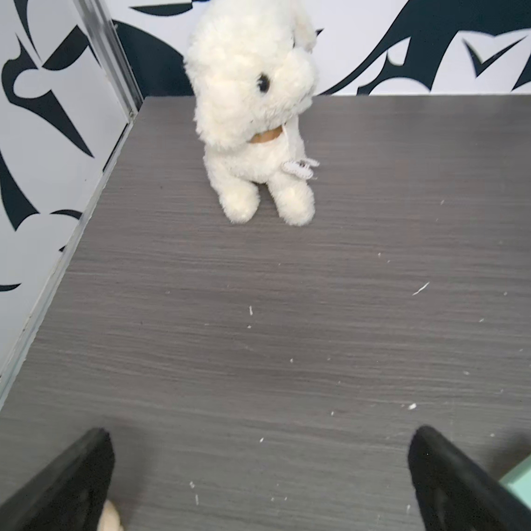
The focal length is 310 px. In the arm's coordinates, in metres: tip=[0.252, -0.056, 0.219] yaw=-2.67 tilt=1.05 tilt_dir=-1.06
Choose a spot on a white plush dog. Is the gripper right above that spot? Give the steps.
White plush dog: pixel (251, 68)
Going straight down, the gripper lands at: (273, 474)
Gap right in the image: about -0.003 m
Gap up in the image: about 0.252 m
Image right, in the arm's axes = (cos(yaw), sin(yaw)) = (cos(-2.67), sin(-2.67)) = (-0.891, -0.454)
Image up, in the arm's axes = (-sin(yaw), cos(yaw)) = (0.454, -0.891)
Move = gap right * image right + gap up * image up = -0.003 * (-0.891, -0.454) + 0.252 * (0.454, -0.891) = (0.117, -0.223) m
Target = tip + move = (0.252, -0.056) + (0.117, -0.223) = (0.369, -0.279) m
Length of the move = sqrt(0.117^2 + (-0.223)^2) = 0.252 m
Lined up (within 0.02 m)? 0.252 >= 0.02, so no
